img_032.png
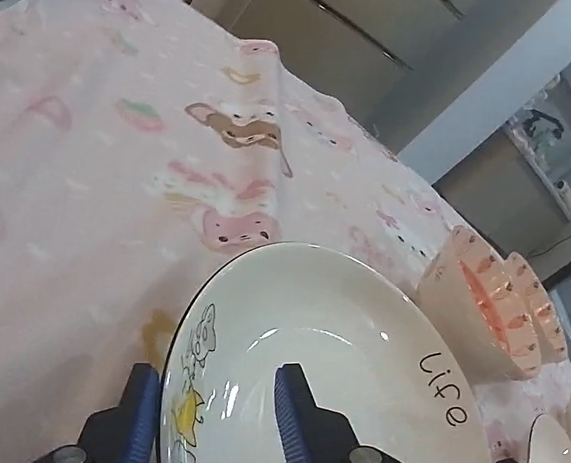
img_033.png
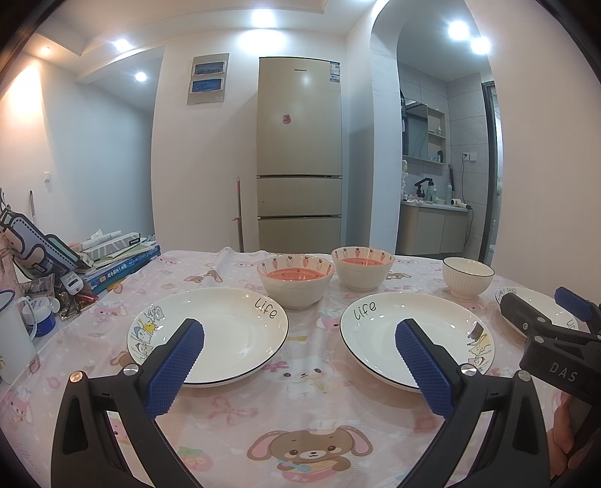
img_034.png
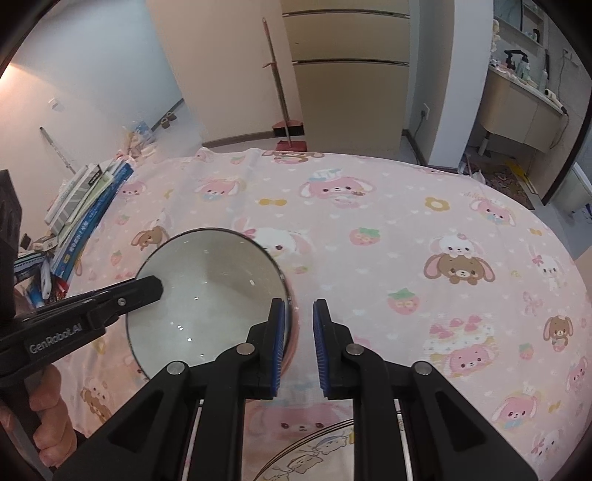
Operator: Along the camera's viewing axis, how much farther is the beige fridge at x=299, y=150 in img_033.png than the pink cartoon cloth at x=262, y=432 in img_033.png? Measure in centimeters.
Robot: Approximately 112.6 cm.
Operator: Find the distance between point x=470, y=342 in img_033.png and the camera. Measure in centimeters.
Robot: It's roughly 22.5 cm from the lens.
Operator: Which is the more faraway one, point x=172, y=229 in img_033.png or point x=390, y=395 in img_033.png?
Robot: The more distant is point x=172, y=229 in img_033.png.
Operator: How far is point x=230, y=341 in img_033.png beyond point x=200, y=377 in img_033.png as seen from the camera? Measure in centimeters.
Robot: That's about 6.8 cm.
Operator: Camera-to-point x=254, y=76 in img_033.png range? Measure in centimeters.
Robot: Looks like 147.1 cm.
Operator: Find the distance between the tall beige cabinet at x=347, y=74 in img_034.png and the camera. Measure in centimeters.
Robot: Estimated at 76.3 cm.
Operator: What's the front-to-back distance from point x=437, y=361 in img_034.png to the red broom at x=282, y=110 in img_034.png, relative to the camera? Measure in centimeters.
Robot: About 102.0 cm further away.
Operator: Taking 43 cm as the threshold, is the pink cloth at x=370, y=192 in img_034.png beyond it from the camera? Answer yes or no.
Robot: No
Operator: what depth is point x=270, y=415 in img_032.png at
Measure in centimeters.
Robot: It's about 16.4 cm away.
